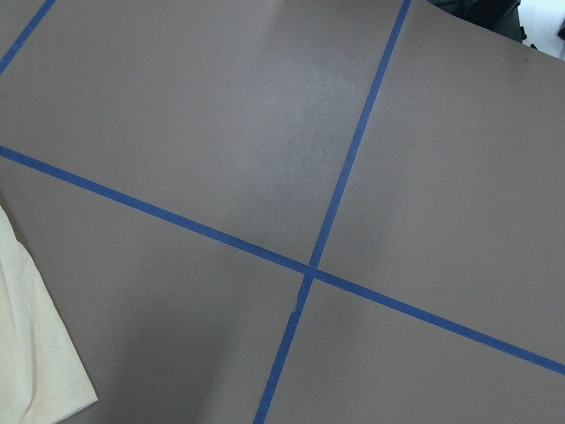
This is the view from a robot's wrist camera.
Q1. Has the surface at (469, 164) got more than 1000 millimeters of space between it and the camera?
A1. no

Q2. Would you say the surface at (200, 374) or the surface at (478, 81) is farther from the camera?
A2. That would be the surface at (478, 81).

Q3. Along the viewing direction, how far away is the surface at (485, 356)? Use millimetres.
A3. It's 423 millimeters away.

